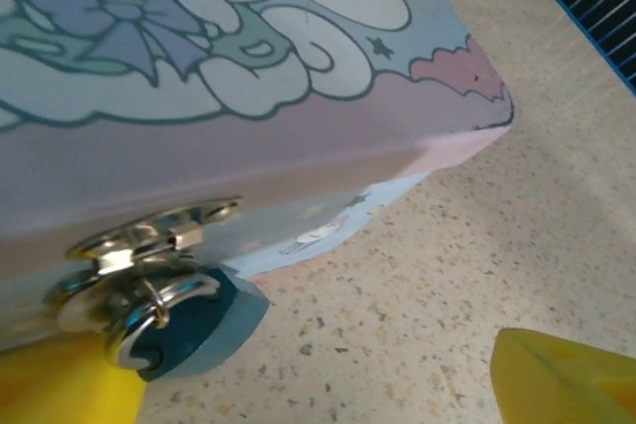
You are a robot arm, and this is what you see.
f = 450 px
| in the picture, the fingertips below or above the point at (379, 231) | below |
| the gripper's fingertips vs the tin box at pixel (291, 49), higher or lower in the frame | lower |
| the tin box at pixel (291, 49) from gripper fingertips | 6.0 centimeters |
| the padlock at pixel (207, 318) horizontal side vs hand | left |
